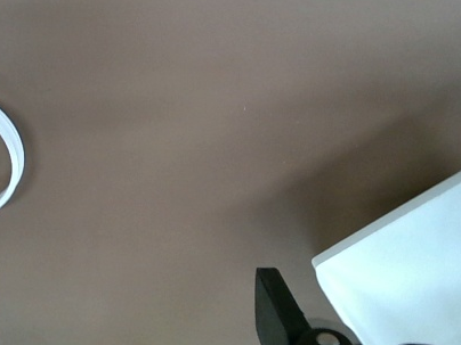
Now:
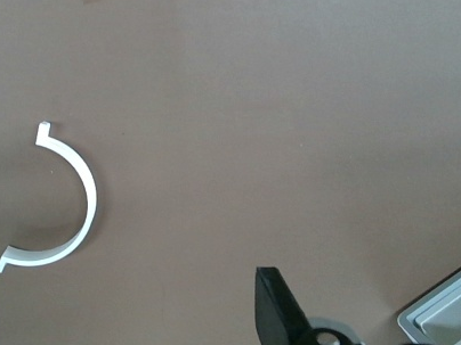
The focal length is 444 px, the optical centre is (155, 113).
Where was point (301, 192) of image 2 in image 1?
[241, 156]
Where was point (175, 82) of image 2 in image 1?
[105, 35]
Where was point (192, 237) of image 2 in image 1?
[125, 195]
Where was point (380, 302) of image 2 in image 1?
[312, 259]
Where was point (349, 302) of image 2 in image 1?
[282, 258]
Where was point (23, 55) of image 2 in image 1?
out of view
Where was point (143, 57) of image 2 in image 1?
[67, 5]
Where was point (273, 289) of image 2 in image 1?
on the gripper
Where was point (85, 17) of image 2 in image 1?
out of view
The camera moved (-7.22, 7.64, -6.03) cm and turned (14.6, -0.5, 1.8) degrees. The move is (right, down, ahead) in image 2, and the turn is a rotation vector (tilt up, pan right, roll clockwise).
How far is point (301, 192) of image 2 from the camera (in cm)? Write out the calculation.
Same point in image 1: (241, 156)
Lens distortion: small
Without the rotation = (241, 156) rotated by (-14.6, 0.5, -1.8) degrees = (254, 273)
Parallax in y = 273 - 192 = 81 px
Pixels from centre = 273 - 113 = 160 px
Depth = (focal length · move down - pixels from centre · move ahead) / parallax = (444 · 7.64 - 160 · (-6.03)) / 81 = (3392.16 - (-964.8)) / 81 = 4356.96 / 81 = 53.8 cm
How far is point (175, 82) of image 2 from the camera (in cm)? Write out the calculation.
Same point in image 1: (105, 35)
Lens distortion: small
Without the rotation = (105, 35) rotated by (-14.6, 0.5, -1.8) degrees = (109, 151)
Parallax in y = 151 - 82 = 69 px
Pixels from centre = 151 - 113 = 38 px
Depth = (focal length · move down - pixels from centre · move ahead) / parallax = (444 · 7.64 - 38 · (-6.03)) / 69 = (3392.16 - (-229.14)) / 69 = 3621.3 / 69 = 52.5 cm
